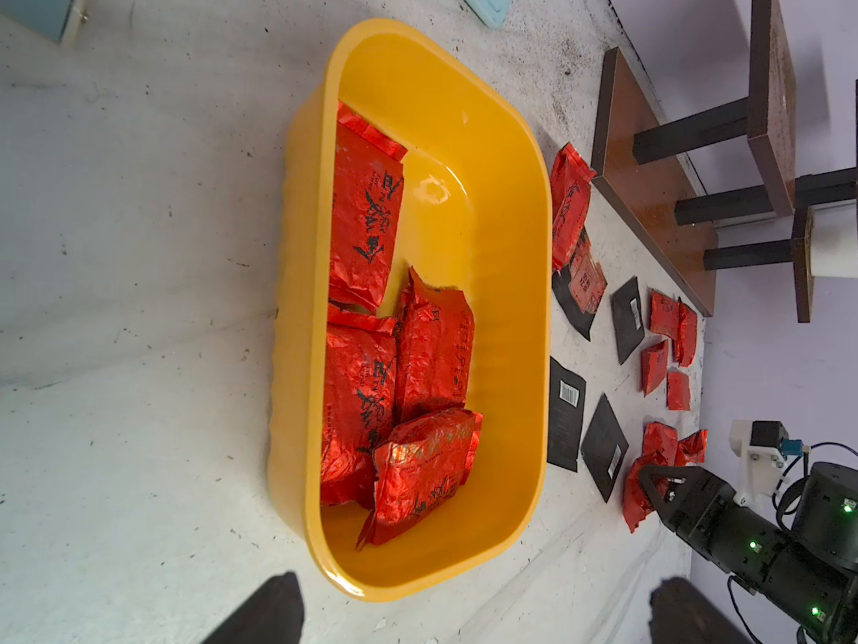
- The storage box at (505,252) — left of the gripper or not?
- no
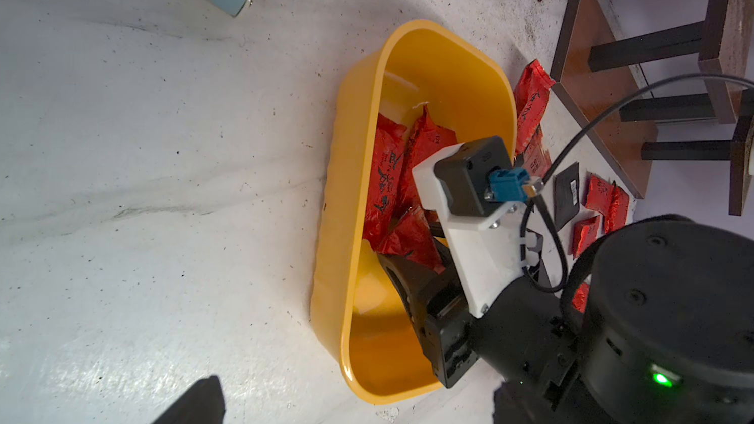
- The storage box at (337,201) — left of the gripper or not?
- yes
